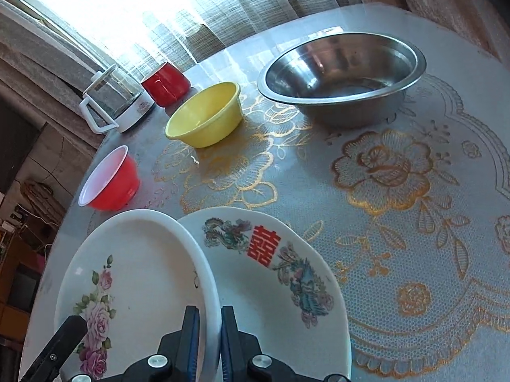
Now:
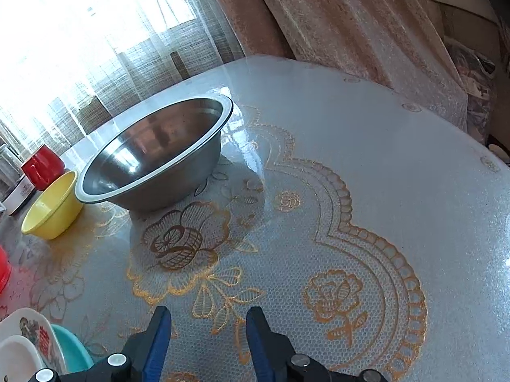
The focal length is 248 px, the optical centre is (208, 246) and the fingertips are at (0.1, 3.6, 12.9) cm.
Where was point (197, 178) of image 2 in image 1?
[391, 108]
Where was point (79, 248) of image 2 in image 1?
[251, 156]
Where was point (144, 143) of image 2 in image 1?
[322, 61]
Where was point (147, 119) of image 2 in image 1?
[327, 40]
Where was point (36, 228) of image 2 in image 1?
[191, 133]
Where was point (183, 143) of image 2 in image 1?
[367, 73]
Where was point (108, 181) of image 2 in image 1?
[289, 89]
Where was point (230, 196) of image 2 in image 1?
[424, 131]
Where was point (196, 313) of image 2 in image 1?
[421, 227]
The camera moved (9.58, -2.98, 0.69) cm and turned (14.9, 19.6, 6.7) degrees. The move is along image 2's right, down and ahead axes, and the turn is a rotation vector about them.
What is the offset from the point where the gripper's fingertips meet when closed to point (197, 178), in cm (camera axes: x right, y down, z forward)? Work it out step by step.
Same point in image 1: (391, 108)
Lens distortion: too large to triangulate
Depth: about 20.3 cm
Right of the camera = (x - centre x) * depth / focal length = (197 - 208) * 20.3 / 248 = -0.9 cm
Down from the camera = (y - centre y) * depth / focal length = (178 - 246) * 20.3 / 248 = -5.6 cm
Offset = (right, down, depth) - fingertips = (-0.9, -5.6, 20.3) - (0.1, 3.6, 12.9) = (-1.0, -9.2, 7.4) cm
Between the fingers? no
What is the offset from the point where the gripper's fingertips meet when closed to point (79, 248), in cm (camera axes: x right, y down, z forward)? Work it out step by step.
Same point in image 1: (251, 156)
Lens distortion: too large to triangulate
Depth: about 24.8 cm
Right of the camera: about -14.3 cm
Down from the camera: about 0.2 cm
Offset = (right, down, depth) - fingertips = (-14.3, 0.2, 24.8) - (0.1, 3.6, 12.9) = (-14.4, -3.4, 11.9) cm
Between the fingers? no
